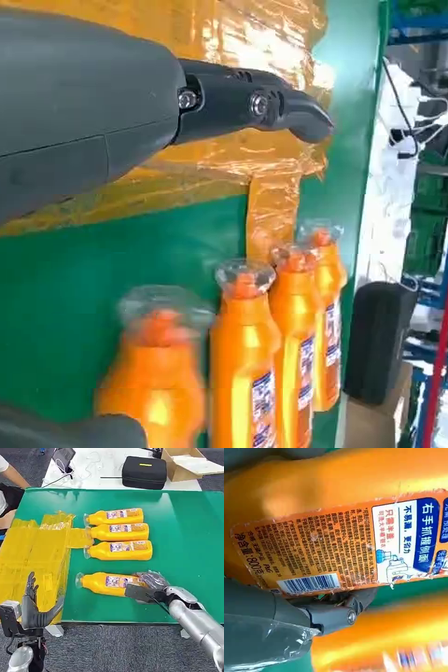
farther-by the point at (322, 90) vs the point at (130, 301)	27.1 centimeters.
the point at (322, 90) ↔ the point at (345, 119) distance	12.6 centimeters.
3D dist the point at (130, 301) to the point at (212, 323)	12.9 centimeters.
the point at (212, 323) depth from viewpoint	44.1 centimeters.
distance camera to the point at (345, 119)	71.6 centimeters.
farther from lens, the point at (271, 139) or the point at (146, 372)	The point at (271, 139).
